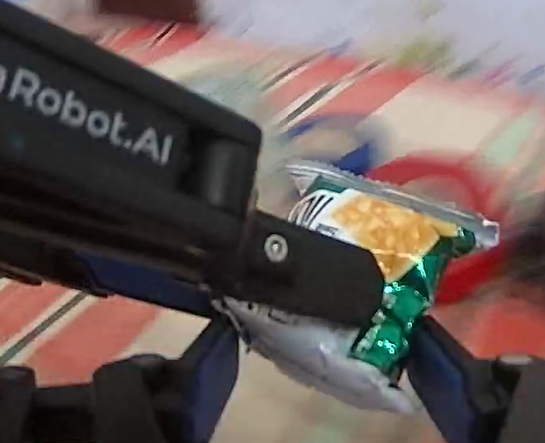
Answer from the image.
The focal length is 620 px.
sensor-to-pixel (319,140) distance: 317 mm
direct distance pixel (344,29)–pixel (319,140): 194 mm
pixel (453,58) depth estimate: 435 mm
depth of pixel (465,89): 395 mm
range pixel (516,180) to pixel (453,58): 167 mm
